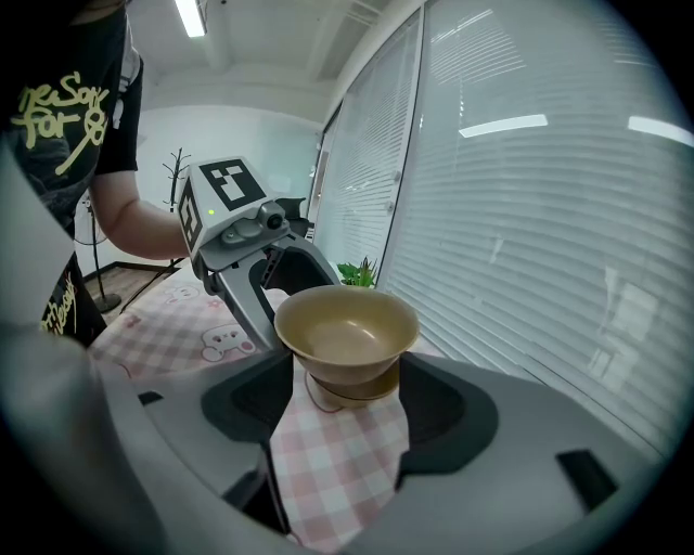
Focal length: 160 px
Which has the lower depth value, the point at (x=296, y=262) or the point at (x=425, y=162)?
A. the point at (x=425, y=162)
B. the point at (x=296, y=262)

B

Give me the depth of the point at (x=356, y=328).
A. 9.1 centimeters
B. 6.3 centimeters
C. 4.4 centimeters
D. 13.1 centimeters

D

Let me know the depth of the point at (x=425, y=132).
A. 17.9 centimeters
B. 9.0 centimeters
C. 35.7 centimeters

C

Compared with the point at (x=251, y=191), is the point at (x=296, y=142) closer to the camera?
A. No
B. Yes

A

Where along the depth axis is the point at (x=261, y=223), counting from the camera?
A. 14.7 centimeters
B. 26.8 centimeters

A

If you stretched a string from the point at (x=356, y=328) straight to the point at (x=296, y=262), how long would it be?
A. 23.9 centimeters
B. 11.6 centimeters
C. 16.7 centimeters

B

